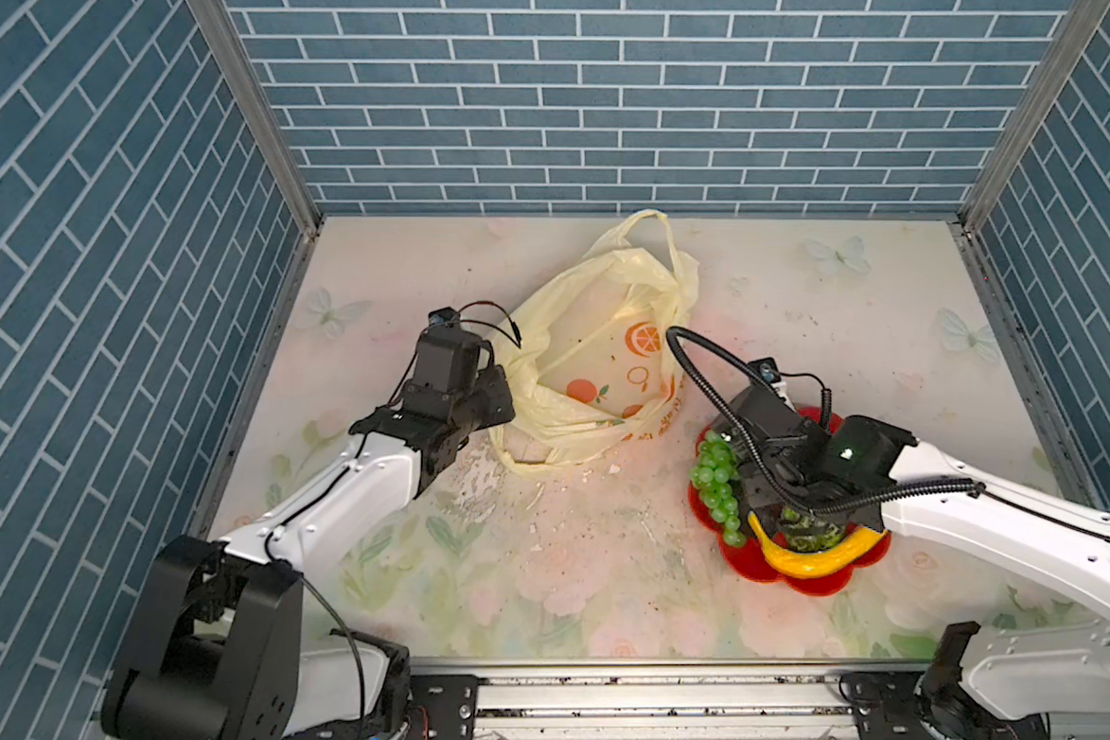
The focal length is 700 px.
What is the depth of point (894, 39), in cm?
100.3
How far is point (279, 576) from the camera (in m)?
0.44
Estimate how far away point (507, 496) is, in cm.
91.5
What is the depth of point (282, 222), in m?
1.20
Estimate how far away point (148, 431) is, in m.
0.84
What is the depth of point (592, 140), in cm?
114.3
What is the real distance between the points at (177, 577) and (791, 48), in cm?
94.2
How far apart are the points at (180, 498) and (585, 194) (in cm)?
75.4
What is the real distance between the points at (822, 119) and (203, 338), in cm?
97.2
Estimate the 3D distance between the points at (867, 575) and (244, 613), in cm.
69.5
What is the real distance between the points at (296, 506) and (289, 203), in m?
0.83
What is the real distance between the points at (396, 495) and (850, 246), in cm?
89.4
